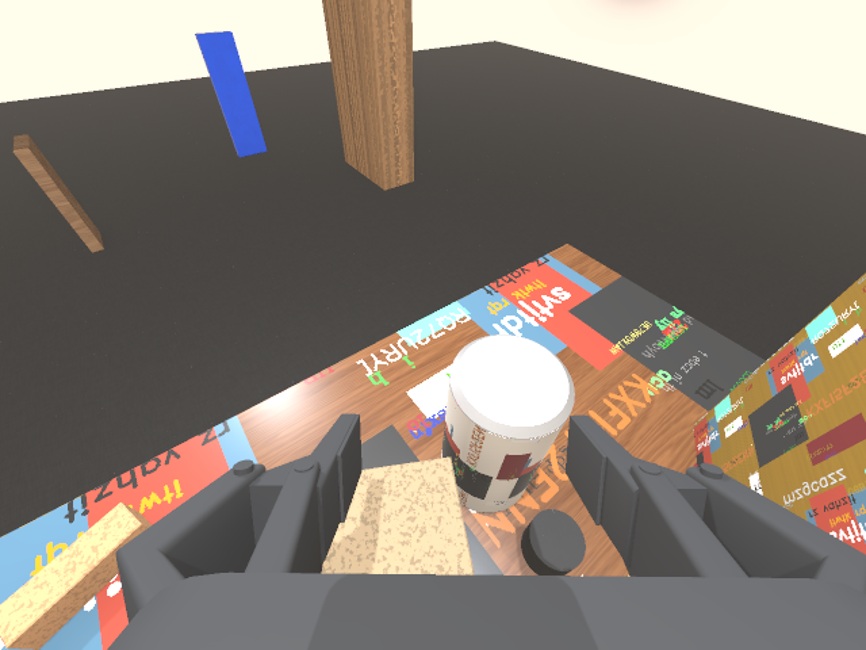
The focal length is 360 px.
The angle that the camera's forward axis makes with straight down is 43°.
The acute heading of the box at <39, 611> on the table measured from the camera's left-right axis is 57°.
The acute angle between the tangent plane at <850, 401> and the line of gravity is 0°.
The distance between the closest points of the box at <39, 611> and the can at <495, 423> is 0.193 metres.
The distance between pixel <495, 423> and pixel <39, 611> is 0.267 metres.
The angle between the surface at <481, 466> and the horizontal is 90°.
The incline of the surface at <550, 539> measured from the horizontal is 0°.
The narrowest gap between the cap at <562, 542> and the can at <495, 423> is 0.015 metres.
